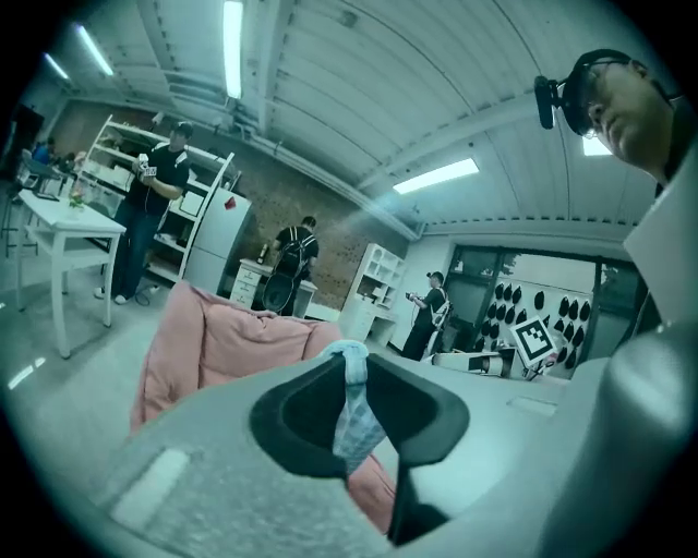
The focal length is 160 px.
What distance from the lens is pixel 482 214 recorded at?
87.51 inches

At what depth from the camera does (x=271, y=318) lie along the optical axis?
21.88 inches

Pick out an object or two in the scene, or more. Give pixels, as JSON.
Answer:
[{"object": "garment", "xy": [354, 419]}]

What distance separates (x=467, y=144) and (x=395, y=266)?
2.57 meters

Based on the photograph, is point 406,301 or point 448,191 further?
point 406,301

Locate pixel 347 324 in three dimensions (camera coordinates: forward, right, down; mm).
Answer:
(2995, -87, 941)

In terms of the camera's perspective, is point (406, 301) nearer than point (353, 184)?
No

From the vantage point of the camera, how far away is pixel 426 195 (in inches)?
99.38

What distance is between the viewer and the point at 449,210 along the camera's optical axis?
8.568ft

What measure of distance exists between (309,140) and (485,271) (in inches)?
148.20

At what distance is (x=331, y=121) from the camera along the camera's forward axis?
1.70 meters

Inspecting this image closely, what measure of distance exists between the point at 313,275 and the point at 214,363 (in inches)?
105.55

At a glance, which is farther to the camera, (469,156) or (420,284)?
(420,284)

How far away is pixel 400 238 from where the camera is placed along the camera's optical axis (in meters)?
3.79

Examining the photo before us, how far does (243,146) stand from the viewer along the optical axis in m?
2.08

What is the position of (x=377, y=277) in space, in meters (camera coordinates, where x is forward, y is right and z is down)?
(3.367, 0.532, 0.072)

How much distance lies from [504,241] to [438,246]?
4.194ft

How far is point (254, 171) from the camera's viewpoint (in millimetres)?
2273
